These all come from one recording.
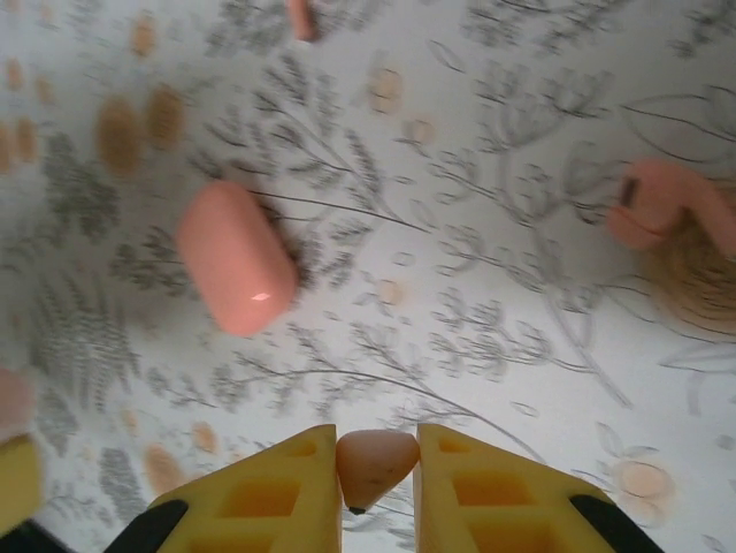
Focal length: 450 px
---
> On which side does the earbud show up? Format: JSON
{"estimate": "right"}
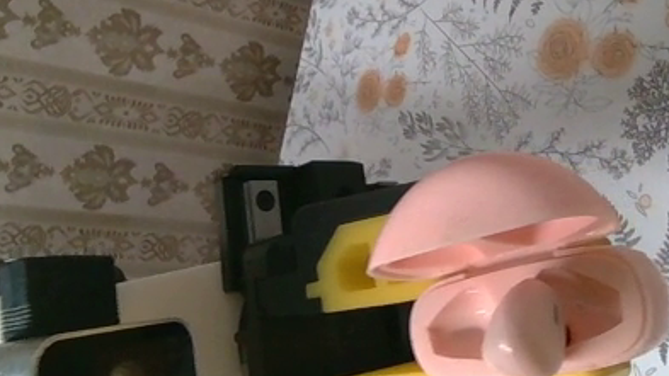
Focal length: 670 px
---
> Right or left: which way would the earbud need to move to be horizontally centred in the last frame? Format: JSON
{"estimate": "left"}
